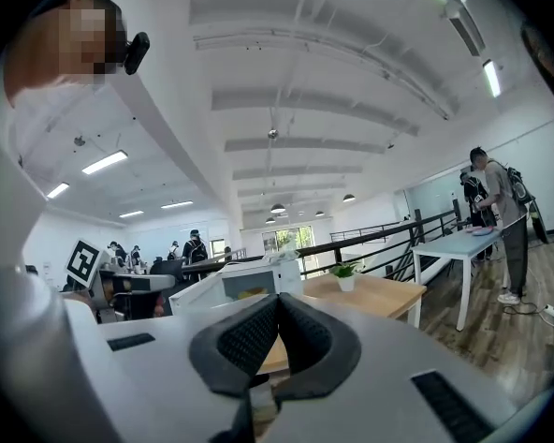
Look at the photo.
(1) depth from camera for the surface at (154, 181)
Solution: 13.2 feet
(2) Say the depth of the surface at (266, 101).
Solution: 7.1 feet
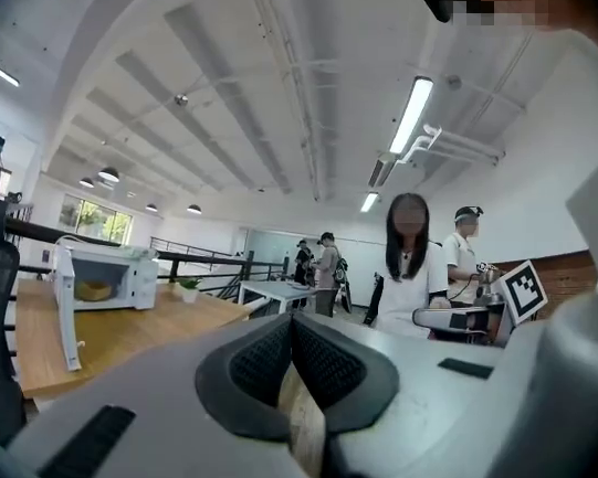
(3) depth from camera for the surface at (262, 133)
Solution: 10.4 feet
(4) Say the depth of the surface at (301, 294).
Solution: 7.2 feet
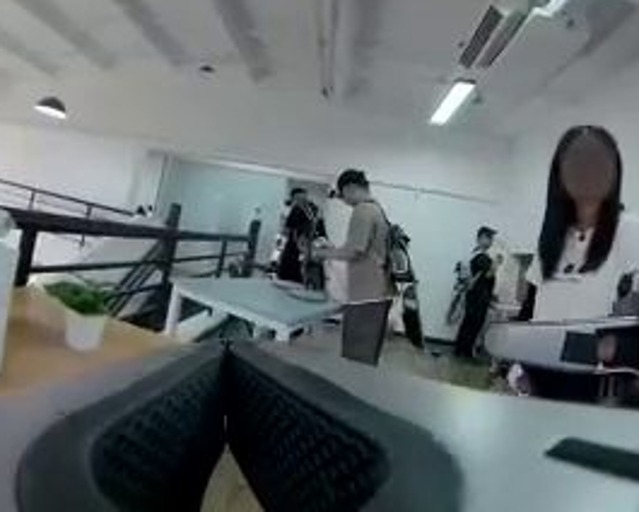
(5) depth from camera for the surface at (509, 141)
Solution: 17.5 feet
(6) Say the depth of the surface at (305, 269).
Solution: 13.4 feet
